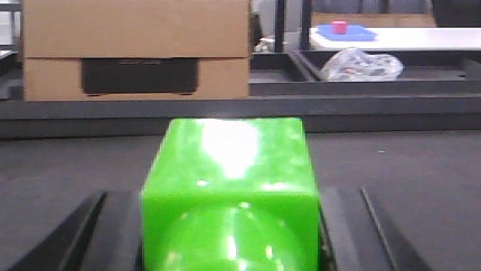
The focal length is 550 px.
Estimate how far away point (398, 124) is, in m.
1.143
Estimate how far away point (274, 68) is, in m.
1.931
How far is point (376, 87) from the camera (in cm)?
139.4
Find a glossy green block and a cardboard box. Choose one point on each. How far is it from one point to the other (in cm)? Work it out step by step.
Glossy green block: pixel (229, 196), depth ≈ 9.7 cm
Cardboard box: pixel (95, 47), depth ≈ 107.0 cm
Offset in the image plane ≈ 25.2 cm
Depth offset = 107.0 - 9.7 = 97.3 cm
Distance = √(offset in the image plane² + depth offset²) = √(25.2² + 97.3²) = 100.5 cm
